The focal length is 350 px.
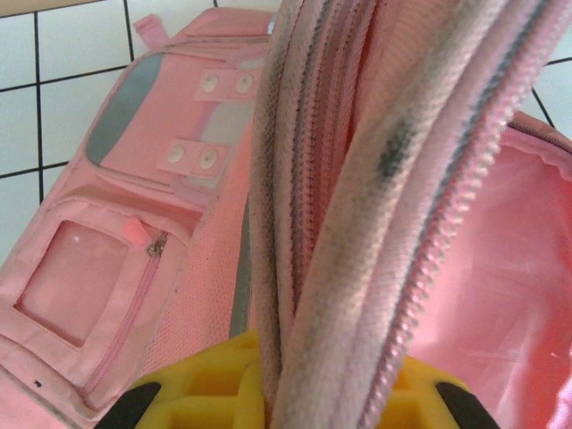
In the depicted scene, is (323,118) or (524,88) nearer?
(524,88)

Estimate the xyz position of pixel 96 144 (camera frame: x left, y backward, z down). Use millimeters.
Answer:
(165, -308, -63)

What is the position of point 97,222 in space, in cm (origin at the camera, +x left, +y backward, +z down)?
(15.2, -28.6, 0.5)

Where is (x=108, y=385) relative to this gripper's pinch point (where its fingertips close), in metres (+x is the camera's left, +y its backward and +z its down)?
(0.127, -0.157, 0.087)

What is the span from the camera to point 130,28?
0.39m

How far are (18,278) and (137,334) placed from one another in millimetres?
109

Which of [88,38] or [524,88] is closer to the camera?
[524,88]

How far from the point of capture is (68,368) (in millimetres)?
257

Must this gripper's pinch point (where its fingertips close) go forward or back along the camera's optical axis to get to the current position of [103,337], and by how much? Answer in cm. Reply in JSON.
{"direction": "forward", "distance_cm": 16.9}

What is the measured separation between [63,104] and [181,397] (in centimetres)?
39.4

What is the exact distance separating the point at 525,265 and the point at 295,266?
28.7cm

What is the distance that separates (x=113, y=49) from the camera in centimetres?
38.0

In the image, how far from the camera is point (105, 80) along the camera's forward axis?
36.8 cm

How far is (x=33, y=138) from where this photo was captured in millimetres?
348

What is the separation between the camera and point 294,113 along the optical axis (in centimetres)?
7.2

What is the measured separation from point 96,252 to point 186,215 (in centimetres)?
8.3

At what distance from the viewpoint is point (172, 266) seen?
0.27 metres

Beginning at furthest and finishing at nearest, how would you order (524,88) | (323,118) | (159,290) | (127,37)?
(127,37) → (159,290) → (323,118) → (524,88)

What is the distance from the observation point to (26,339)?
0.26 metres

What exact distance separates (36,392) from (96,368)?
0.133 ft

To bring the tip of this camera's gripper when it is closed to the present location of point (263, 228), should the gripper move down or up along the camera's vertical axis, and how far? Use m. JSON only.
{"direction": "up", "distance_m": 0.032}

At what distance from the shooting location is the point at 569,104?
35.8 cm

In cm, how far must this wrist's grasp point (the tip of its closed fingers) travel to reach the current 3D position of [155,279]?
20.4

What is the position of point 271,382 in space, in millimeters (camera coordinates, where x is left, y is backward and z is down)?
(2, -61, 29)

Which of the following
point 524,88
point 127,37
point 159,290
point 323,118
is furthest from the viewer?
point 127,37

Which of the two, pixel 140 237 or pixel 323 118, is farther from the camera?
pixel 140 237

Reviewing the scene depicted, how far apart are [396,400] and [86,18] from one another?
484mm
